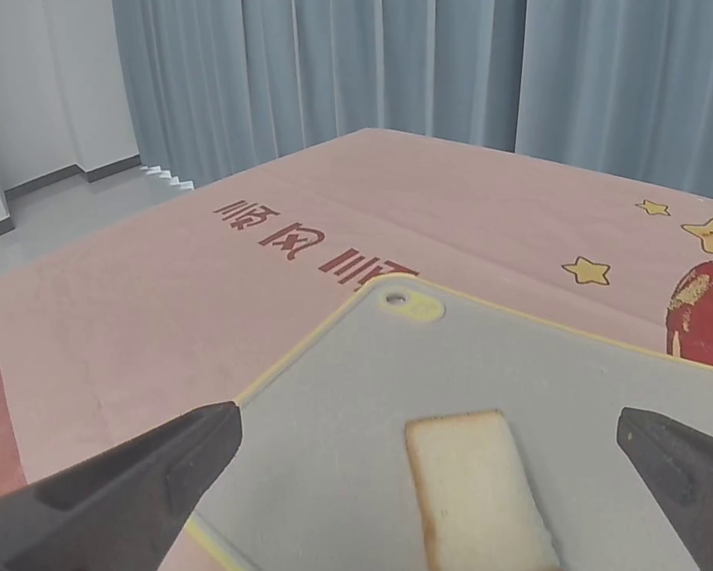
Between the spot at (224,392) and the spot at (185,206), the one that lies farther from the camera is the spot at (185,206).
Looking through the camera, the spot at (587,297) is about 10 inches away.
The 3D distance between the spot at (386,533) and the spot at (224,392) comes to 4 inches.
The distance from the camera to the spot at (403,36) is 40 inches.
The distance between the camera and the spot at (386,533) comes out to 6 inches.
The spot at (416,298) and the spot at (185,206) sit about 12 inches from each other.
